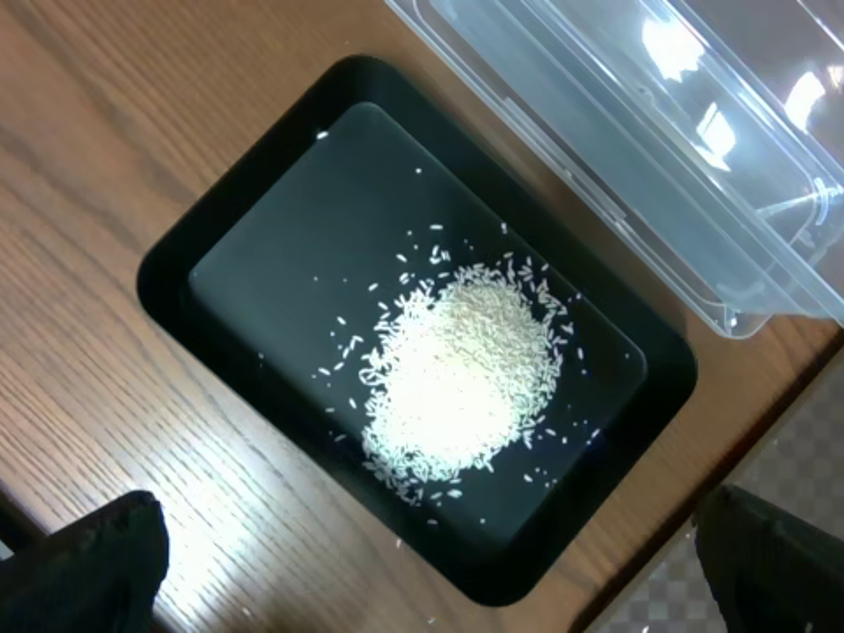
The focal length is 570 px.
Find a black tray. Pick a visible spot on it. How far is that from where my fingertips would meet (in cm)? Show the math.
Where the fingertips would meet: pixel (422, 519), depth ≈ 9.5 cm
Black tray: pixel (366, 169), depth ≈ 34.9 cm
Ahead = object depth − fingertip depth = 34.9 − 9.5 = 25.4 cm
Right of the fingertips ≈ -3.6 cm
Down from the fingertips ≈ -12.4 cm
Total distance = √(ahead² + right² + down²) = √(25.4² + (-3.6)² + (-12.4)²) = 28.5 cm
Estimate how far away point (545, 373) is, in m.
0.354
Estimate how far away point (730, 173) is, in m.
0.370
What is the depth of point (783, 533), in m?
0.075
